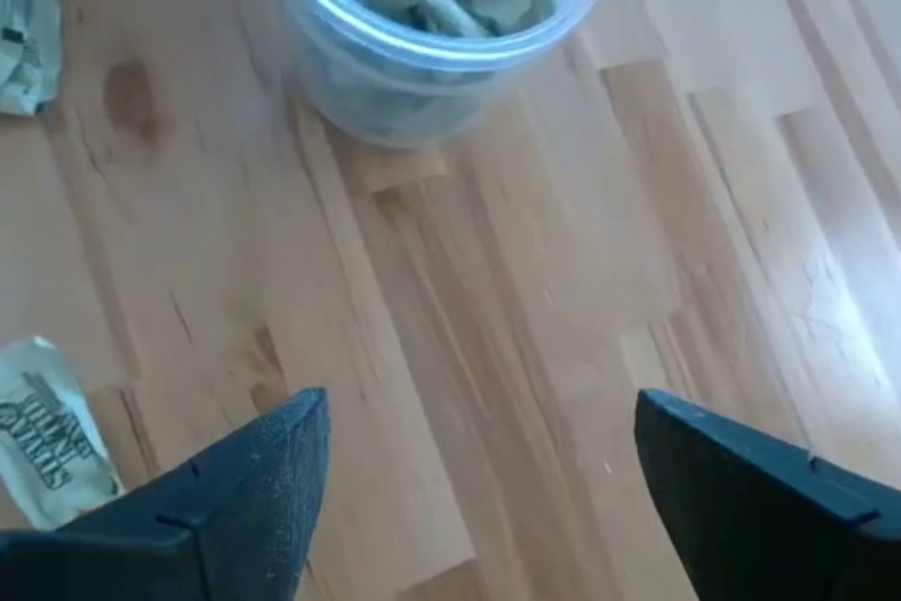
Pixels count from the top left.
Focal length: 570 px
the cup separation from fingertips (m):
0.094
gripper advance to level with the sachet (m):
0.055
the sachet side relative to gripper (left/right):
left
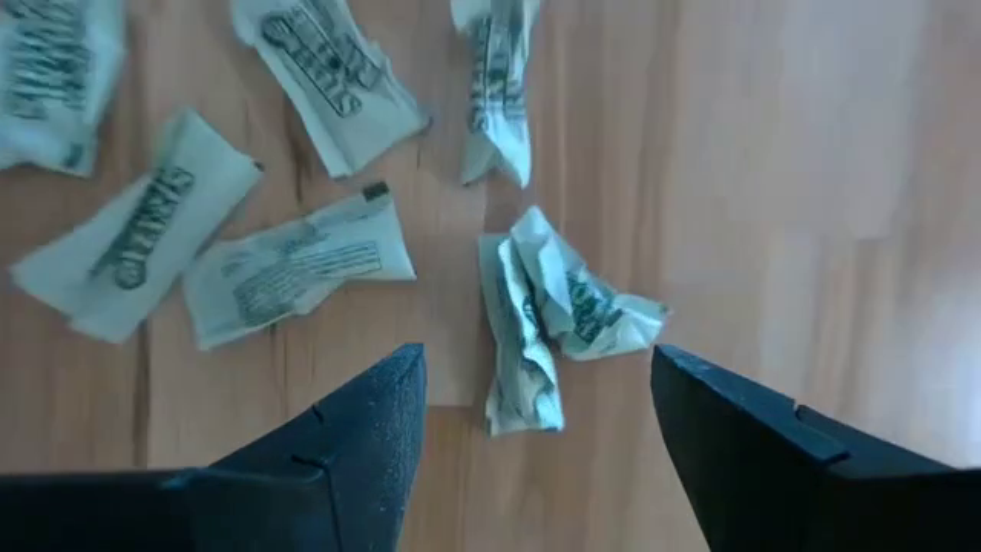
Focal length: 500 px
the crumpled sachet located at (523, 338) separation from fingertips (m):
0.021
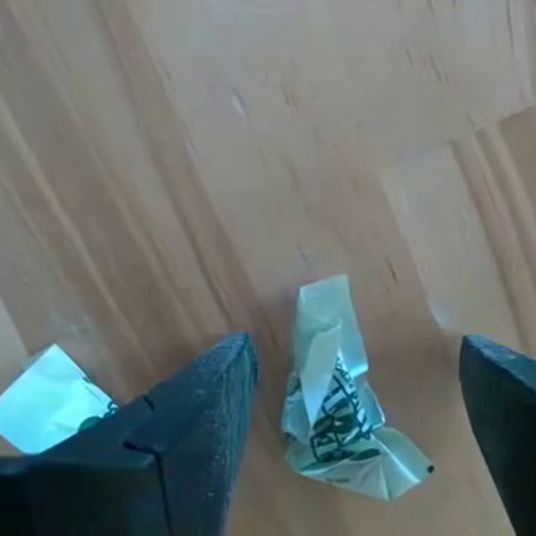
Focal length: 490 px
the crumpled sachet separation from fingertips (m):
0.020
